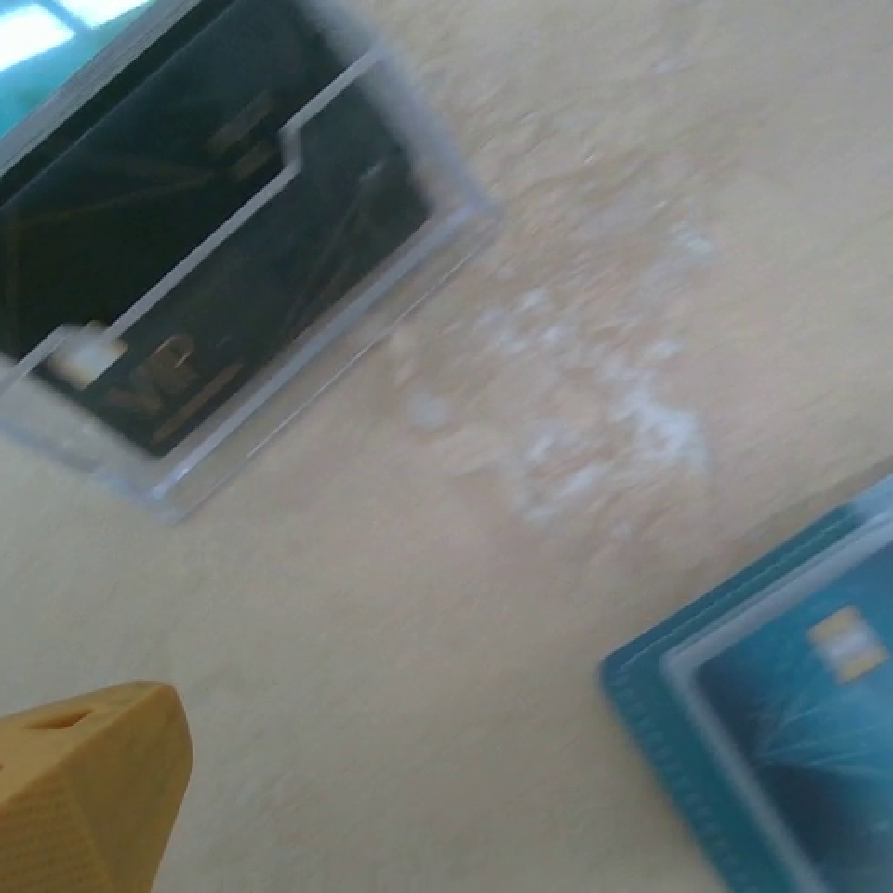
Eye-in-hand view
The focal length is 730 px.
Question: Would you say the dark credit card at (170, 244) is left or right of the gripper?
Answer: Left.

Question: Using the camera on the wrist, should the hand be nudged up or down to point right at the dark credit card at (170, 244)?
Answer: Up.

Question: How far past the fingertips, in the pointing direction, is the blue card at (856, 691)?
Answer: Approximately 2.6 cm.

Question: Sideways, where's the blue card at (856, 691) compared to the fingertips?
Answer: Right: 5.6 cm.

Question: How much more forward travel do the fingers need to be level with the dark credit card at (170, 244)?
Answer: Approximately 7.1 cm.

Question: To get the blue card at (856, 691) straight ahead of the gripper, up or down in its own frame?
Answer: Down.

